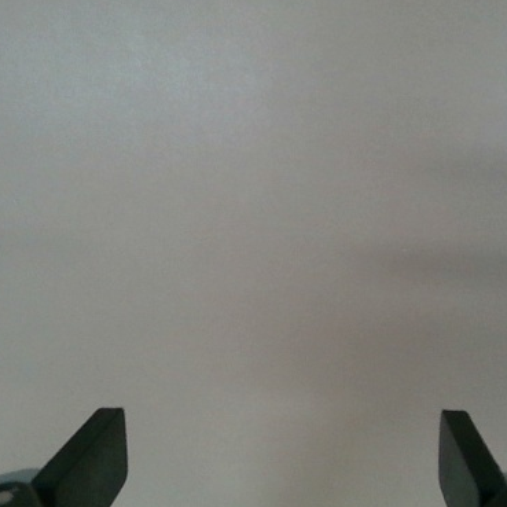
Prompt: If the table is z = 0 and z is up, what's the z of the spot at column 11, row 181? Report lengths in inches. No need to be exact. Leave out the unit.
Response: 0

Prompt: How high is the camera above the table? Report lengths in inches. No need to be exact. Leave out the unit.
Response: 23

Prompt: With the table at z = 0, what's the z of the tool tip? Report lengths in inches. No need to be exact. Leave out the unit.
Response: 17

